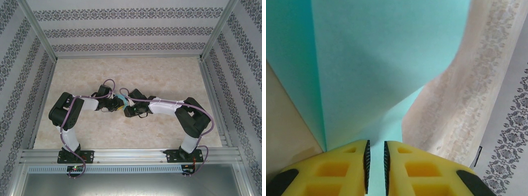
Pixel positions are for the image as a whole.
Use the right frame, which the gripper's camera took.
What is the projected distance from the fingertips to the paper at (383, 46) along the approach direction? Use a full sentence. The forward offset of the paper at (383, 46) from the gripper's fingertips along the gripper's axis is 1.1 centimetres.
